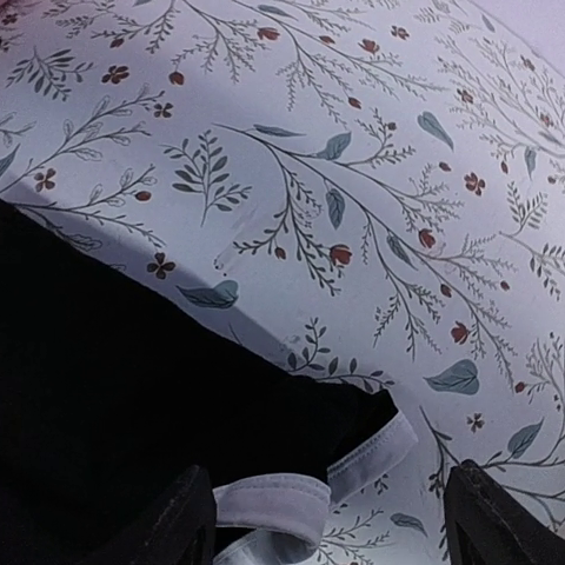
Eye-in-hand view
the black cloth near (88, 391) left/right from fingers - left by 10 centimeters
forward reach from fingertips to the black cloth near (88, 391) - 5 centimeters
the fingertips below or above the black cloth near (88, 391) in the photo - below
